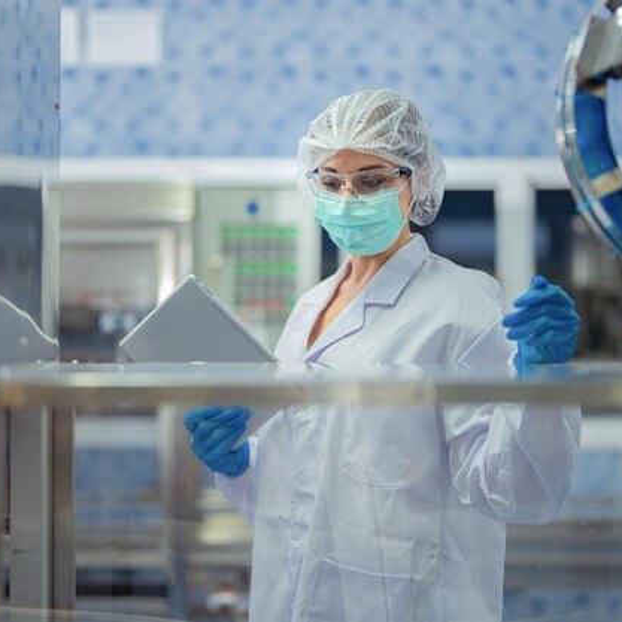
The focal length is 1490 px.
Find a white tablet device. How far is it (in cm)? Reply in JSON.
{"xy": [191, 331], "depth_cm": 196.4}
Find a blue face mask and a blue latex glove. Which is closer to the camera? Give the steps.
Blue face mask: pixel (361, 221), depth ≈ 243.2 cm
Blue latex glove: pixel (543, 324), depth ≈ 200.1 cm
Comparison: 200.1 < 243.2
Closer to the camera: blue latex glove
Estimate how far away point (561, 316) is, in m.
2.012
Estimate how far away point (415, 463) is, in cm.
230.9
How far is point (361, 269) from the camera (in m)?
2.553
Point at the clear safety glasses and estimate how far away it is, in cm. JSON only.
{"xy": [358, 181], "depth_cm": 247.0}
